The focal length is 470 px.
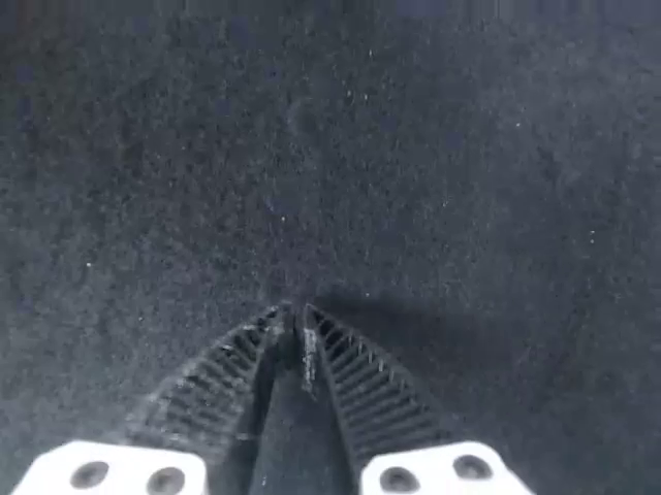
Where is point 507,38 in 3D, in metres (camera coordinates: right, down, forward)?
(0.057, -0.063, 0.147)

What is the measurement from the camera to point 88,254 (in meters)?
0.138

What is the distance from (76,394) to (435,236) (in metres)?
0.114

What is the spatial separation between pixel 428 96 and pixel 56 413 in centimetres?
14.3

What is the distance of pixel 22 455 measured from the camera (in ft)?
0.443

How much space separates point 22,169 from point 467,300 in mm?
135

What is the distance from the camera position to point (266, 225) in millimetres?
141

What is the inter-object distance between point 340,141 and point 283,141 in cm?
1.7

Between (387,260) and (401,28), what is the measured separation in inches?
2.80

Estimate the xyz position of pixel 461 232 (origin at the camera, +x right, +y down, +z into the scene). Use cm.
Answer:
(4.1, -0.2, 14.2)

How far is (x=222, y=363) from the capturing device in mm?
104

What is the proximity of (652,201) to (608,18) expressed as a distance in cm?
6.0

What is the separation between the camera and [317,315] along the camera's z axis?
0.126 meters

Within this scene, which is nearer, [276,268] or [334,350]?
[334,350]

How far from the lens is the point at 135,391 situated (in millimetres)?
134

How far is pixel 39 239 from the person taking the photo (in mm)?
137

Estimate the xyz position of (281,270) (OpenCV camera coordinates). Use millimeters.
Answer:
(-13, 9, 142)

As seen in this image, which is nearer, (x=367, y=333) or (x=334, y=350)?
(x=334, y=350)

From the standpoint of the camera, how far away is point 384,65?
14.3cm

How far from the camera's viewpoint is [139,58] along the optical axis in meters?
0.137
